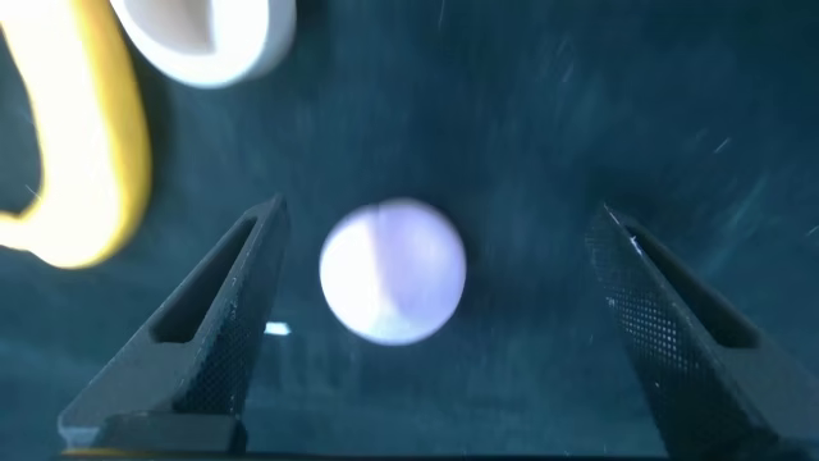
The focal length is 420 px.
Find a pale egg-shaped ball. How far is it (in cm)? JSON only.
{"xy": [392, 272], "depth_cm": 17.5}
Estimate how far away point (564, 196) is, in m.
0.20
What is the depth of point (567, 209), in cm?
20.7
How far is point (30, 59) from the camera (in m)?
0.16
